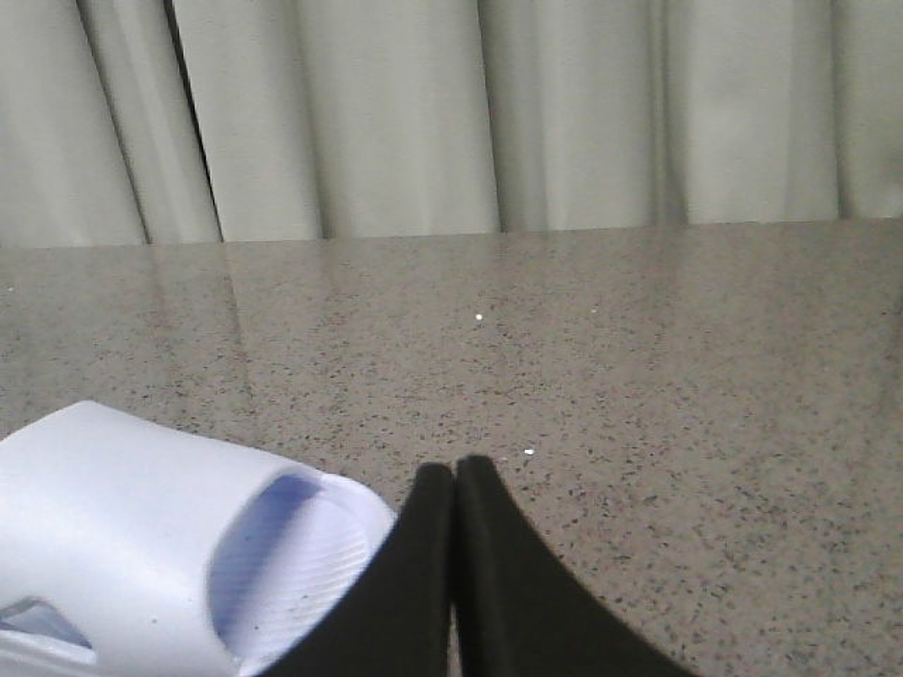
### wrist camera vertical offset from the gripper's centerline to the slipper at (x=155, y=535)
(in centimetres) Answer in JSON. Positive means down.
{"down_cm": 5.1}

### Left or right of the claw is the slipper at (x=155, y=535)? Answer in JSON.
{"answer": "left"}

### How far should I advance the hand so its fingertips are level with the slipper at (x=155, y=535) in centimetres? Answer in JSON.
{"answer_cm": 6.2}

